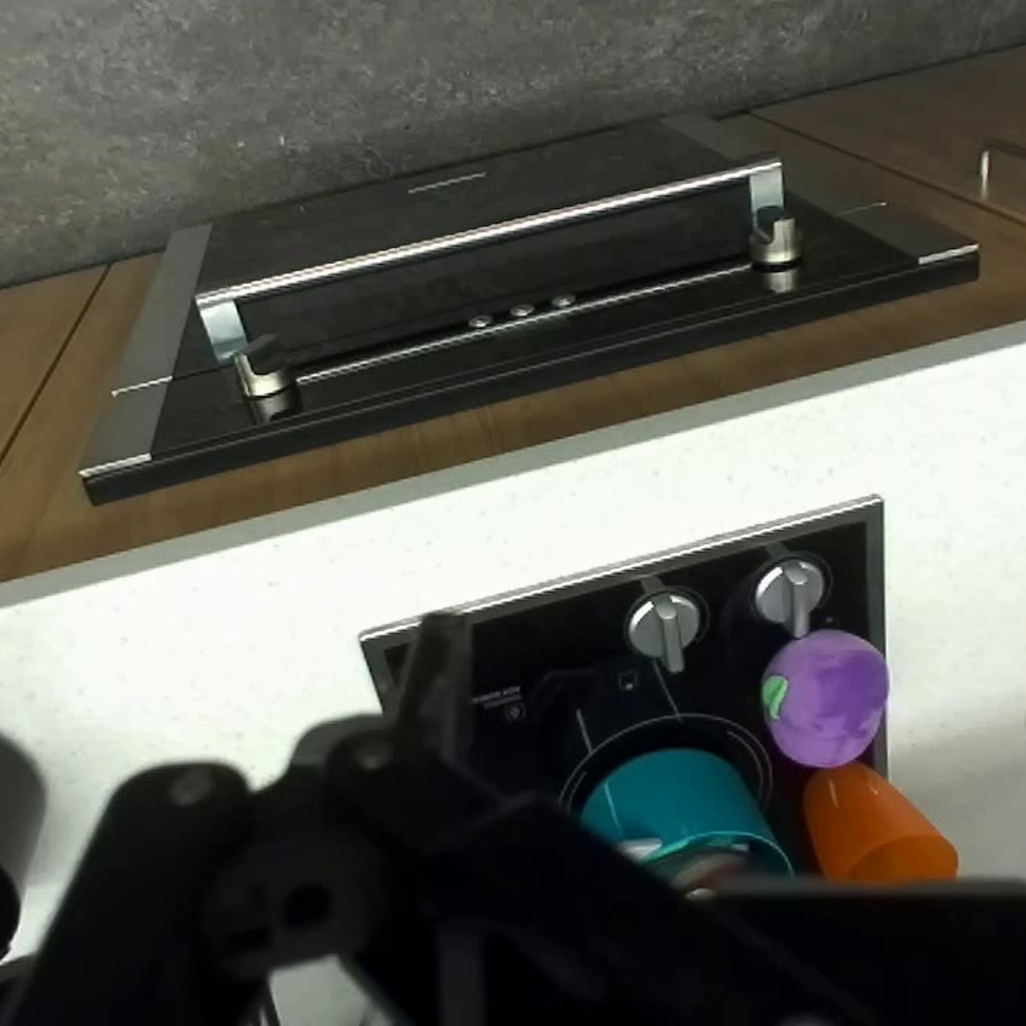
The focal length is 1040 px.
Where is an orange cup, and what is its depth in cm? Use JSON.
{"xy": [879, 845], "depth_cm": 59.8}
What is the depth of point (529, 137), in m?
1.265
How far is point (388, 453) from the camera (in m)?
0.629
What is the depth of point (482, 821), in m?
0.097
